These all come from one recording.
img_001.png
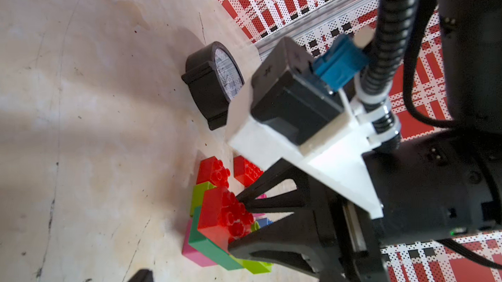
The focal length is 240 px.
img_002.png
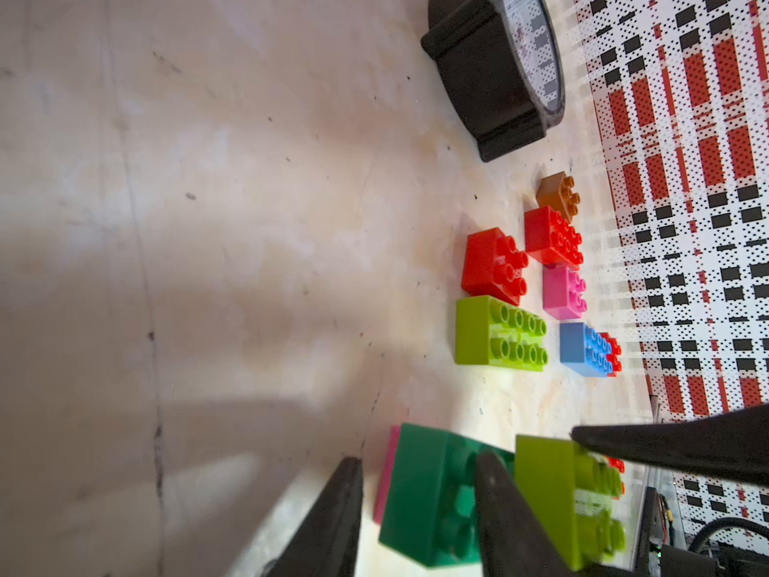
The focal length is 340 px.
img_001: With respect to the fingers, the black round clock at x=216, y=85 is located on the left.
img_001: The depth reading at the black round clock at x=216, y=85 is 29.0 cm.
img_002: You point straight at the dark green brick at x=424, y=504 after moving 0.2 cm to the right and 0.4 cm down.
